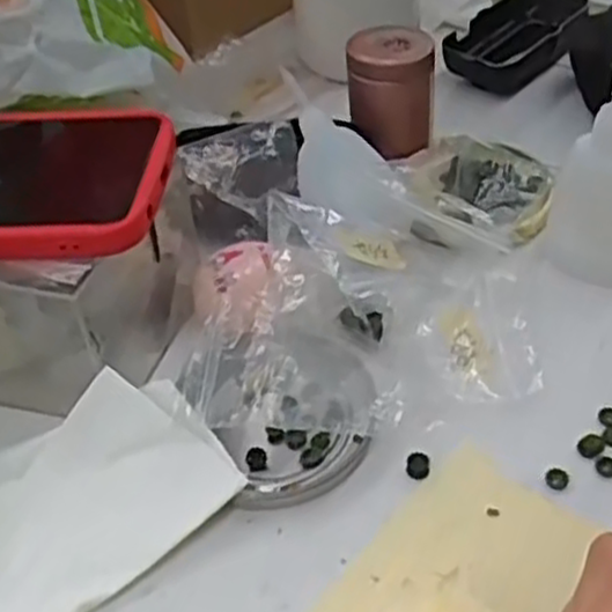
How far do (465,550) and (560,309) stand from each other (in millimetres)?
121

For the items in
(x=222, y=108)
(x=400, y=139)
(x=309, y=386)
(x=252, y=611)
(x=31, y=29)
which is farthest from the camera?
(x=222, y=108)

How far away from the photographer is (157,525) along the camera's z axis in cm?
30.6

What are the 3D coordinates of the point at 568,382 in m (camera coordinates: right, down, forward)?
(0.102, 0.030, 0.331)

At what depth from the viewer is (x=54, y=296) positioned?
0.303 meters

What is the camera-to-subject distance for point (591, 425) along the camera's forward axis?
0.324 meters

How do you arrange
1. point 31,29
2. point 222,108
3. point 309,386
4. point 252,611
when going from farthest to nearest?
point 222,108, point 31,29, point 309,386, point 252,611

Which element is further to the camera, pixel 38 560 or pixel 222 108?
pixel 222 108

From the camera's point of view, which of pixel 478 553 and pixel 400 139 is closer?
pixel 478 553

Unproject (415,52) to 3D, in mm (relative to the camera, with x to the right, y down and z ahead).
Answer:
(55, -126, 423)

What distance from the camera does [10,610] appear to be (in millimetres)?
291

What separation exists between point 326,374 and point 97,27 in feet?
0.687

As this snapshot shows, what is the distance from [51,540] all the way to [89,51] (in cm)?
22.8

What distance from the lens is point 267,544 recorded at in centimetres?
30.6

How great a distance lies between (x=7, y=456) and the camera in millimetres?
328

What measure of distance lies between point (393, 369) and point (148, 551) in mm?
114

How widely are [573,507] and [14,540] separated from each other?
0.191 m

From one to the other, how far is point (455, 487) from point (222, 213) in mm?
171

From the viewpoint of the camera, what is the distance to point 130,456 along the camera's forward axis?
1.049 ft

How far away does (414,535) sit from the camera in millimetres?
301

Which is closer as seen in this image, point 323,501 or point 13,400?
point 323,501

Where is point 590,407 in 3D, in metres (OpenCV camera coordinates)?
(0.109, 0.039, 0.328)

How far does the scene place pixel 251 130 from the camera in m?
0.420
